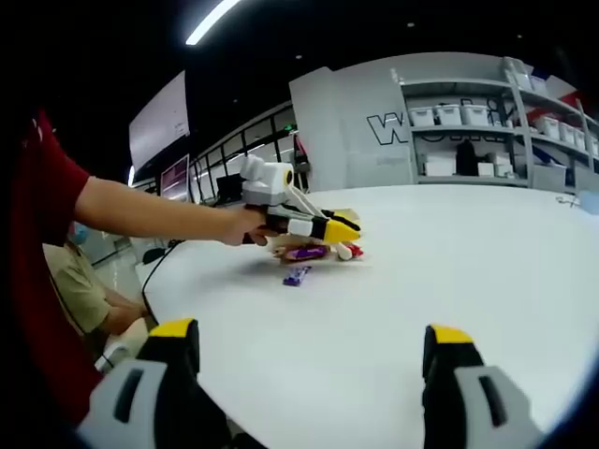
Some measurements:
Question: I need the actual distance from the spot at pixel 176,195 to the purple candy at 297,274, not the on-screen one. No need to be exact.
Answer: About 85cm.

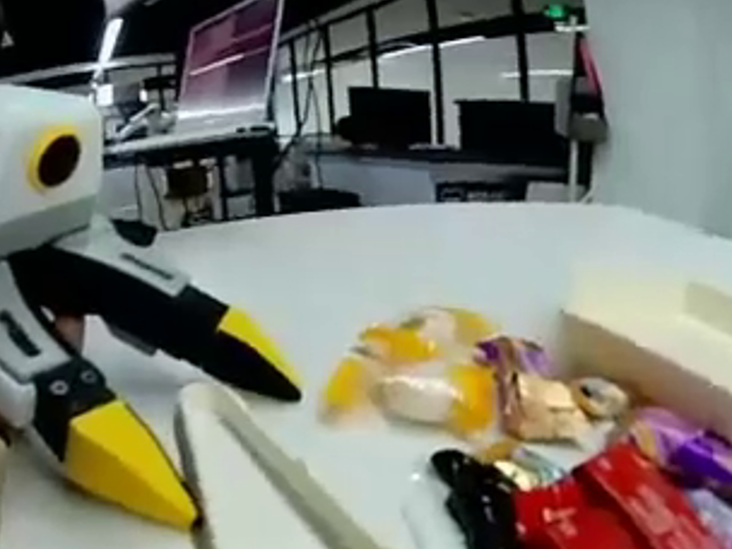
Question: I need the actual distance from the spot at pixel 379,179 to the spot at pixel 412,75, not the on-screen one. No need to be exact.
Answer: About 227cm.

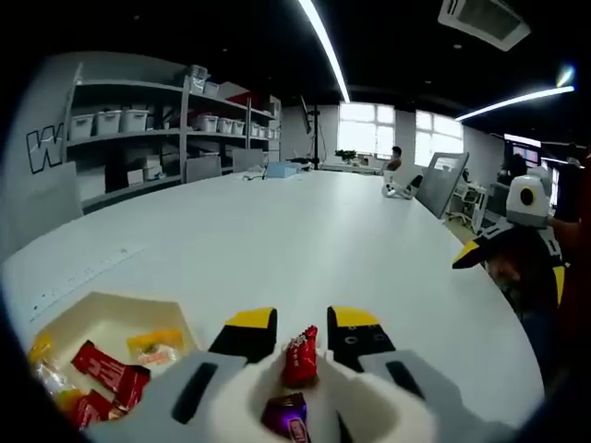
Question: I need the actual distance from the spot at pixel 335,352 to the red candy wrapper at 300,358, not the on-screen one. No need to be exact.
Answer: About 4cm.

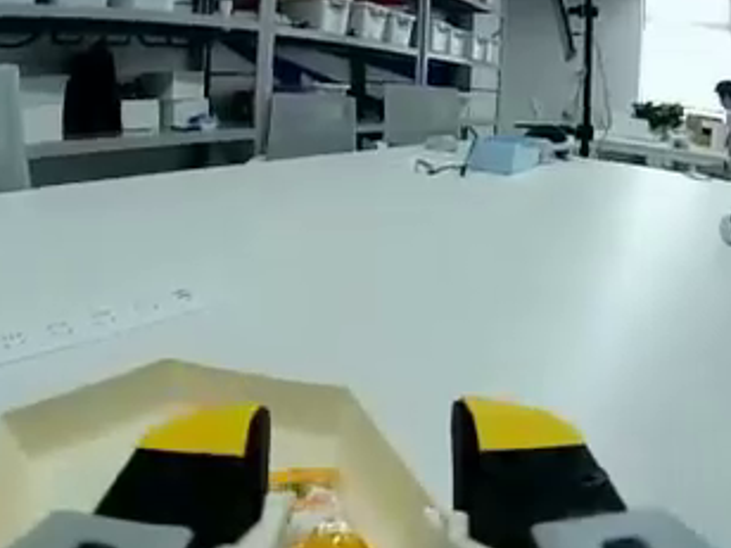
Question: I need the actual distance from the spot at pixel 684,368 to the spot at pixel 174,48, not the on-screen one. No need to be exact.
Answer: About 293cm.

